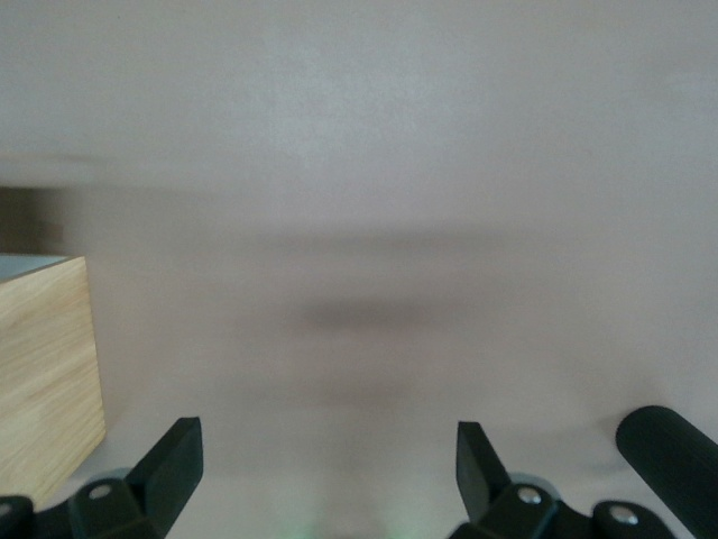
The z-distance from the camera to the spot at (351, 394) is 57.7 cm.
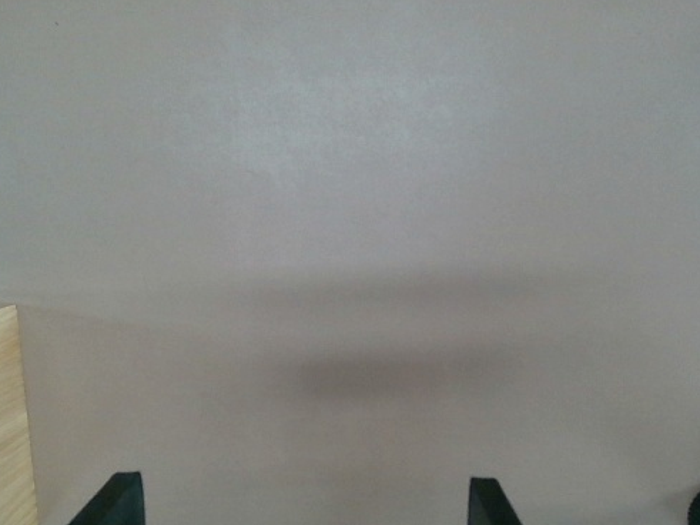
The z-distance from the camera to the spot at (656, 398) is 55.4 cm.
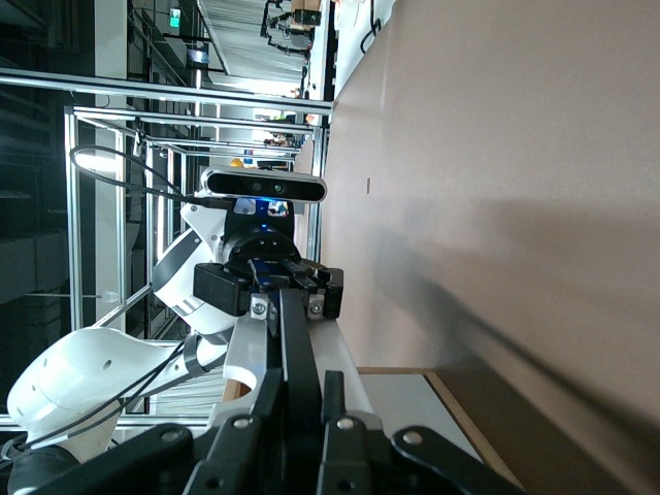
The z-distance from the camera to the spot at (77, 435) is 52.9 cm.
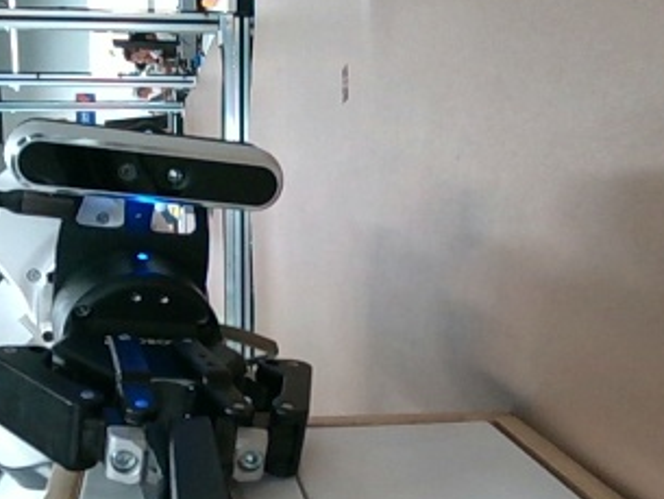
The z-distance from the camera to the spot at (547, 236) is 36.4 cm.
